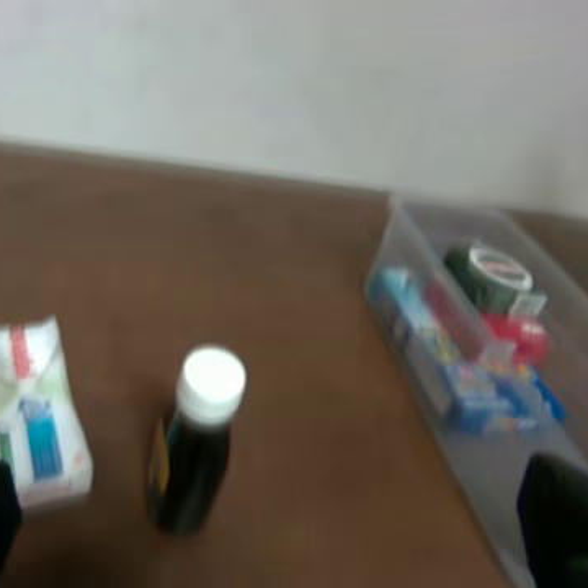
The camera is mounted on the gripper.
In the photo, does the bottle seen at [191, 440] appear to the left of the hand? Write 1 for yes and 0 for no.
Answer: 1
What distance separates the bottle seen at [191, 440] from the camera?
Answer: 245 mm
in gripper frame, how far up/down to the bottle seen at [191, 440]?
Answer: down: 96 mm
